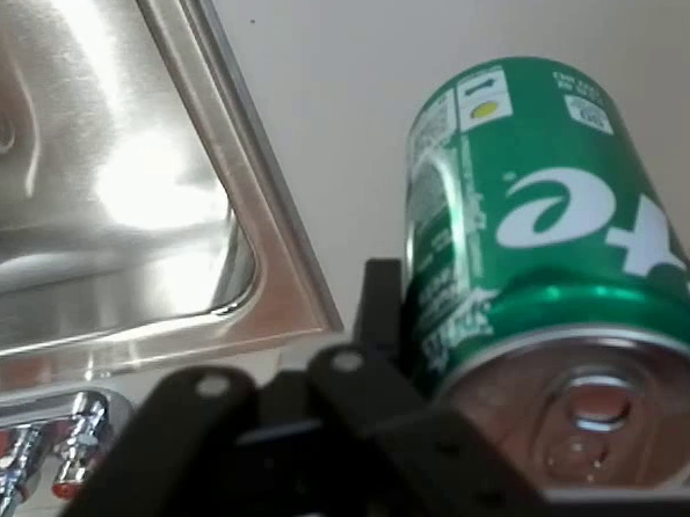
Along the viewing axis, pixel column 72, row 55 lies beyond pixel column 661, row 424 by 40.7 cm.
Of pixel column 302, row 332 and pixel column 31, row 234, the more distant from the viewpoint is pixel column 31, row 234.
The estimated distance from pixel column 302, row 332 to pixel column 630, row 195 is 40.5 cm.
